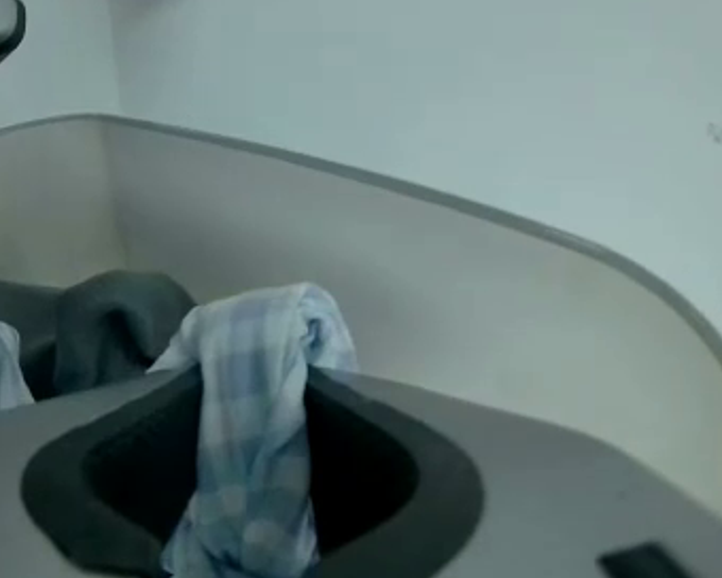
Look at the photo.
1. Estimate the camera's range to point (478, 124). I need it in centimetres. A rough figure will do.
19 cm.
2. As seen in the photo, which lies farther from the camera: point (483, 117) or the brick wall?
Not in view.
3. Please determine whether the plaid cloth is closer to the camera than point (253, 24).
Yes.
